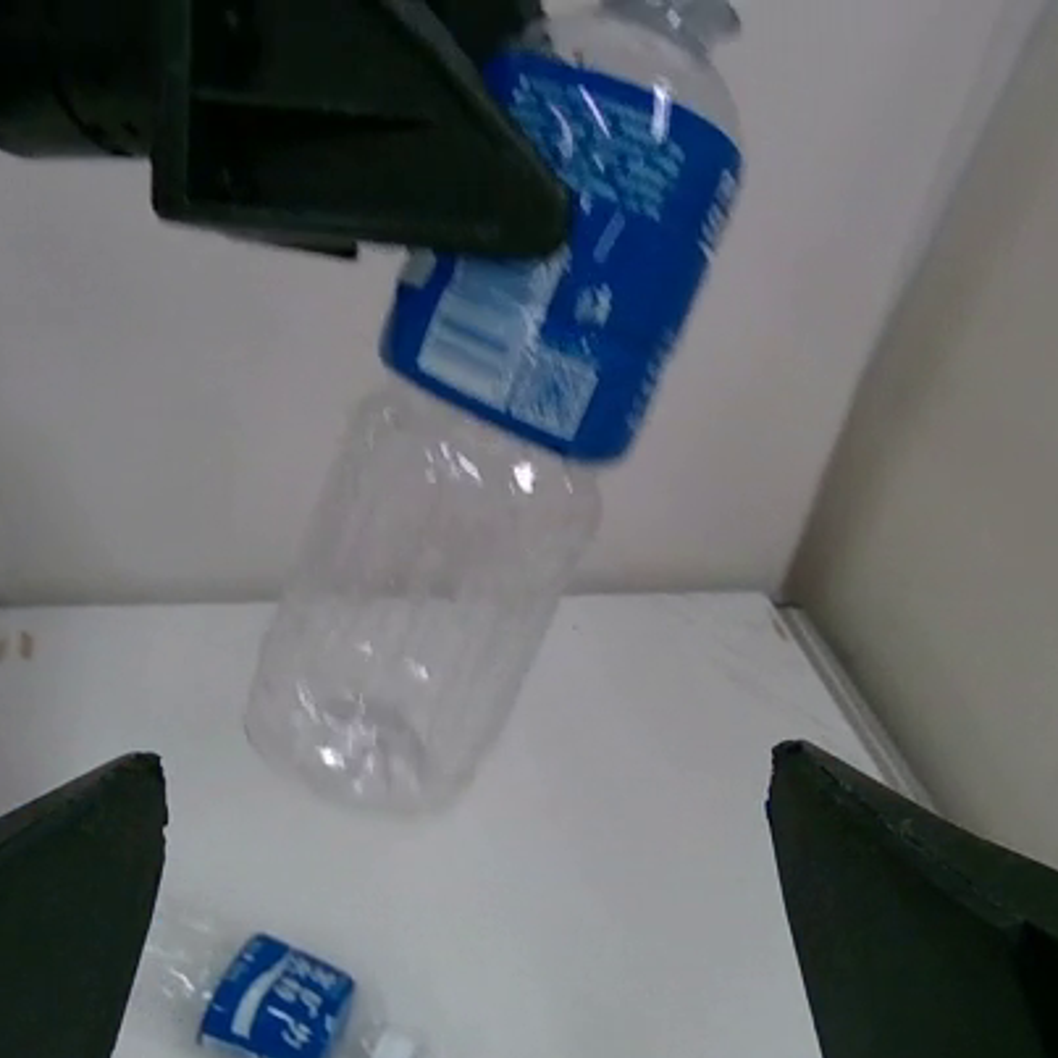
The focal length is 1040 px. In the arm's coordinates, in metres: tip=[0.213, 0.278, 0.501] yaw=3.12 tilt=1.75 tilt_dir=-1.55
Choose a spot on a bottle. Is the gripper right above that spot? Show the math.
Bottle: pixel (623, 119)
Where the gripper would land: below the image
Offset right in the image ≈ 0.014 m
Offset up in the image ≈ 0.113 m
Image right, in the arm's axes = (cos(yaw), sin(yaw)) = (cos(3.12), sin(3.12)) = (-1.000, 0.022)
Image up, in the arm's axes = (-sin(yaw), cos(yaw)) = (-0.022, -1.000)
Move = offset right × image right + offset up × image up = 0.014 × (-1.000, 0.022) + 0.113 × (-0.022, -1.000) = (-0.016, -0.113) m
Goal = tip + move = (0.213, 0.278) + (-0.016, -0.113) = (0.197, 0.165) m
Length of the move = √((-0.016)² + (-0.113)²) = 0.114 m
Lined up (within 0.02 m)? 0.114 ≥ 0.02, so no
